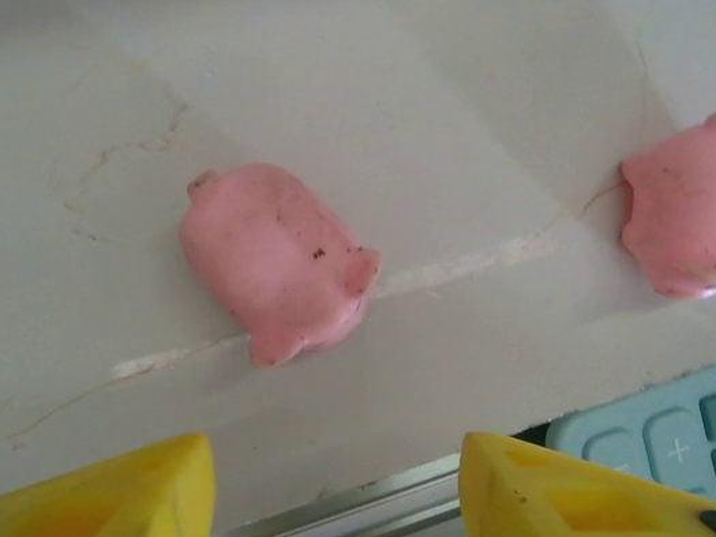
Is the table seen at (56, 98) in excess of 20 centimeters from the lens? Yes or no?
No
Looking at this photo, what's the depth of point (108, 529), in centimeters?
6.0 centimeters or so.
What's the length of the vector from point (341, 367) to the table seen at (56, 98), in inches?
That's roughly 3.6 inches.
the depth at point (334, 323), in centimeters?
Approximately 11.1 centimeters.
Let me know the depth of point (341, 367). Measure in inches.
Roughly 5.5 inches from the viewpoint.
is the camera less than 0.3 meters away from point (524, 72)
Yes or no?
Yes
